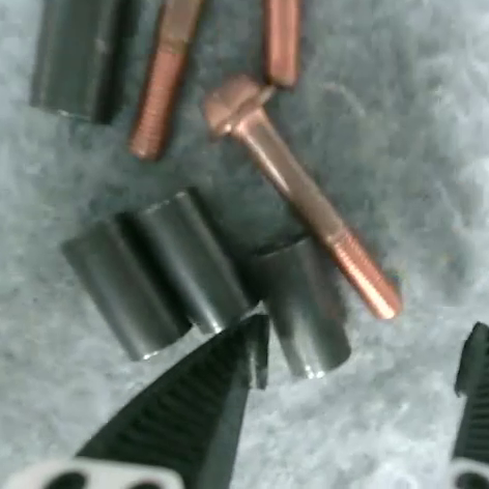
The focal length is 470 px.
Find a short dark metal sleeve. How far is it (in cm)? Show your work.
Location: (139, 308)
Endpoints: (91, 229), (164, 347)
Span in the image = sqrt((164 - 91)^2 + (347 - 229)^2) = 139 px
Actual span: about 3.3 cm
Distance from the camera = focal length * actual span / span in the image = 470 * 3.3 / 139 = 11.2 cm
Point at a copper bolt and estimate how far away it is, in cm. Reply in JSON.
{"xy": [180, 9], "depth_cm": 10.8}
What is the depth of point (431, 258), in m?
0.130
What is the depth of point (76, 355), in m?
0.125
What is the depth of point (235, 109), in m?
0.108
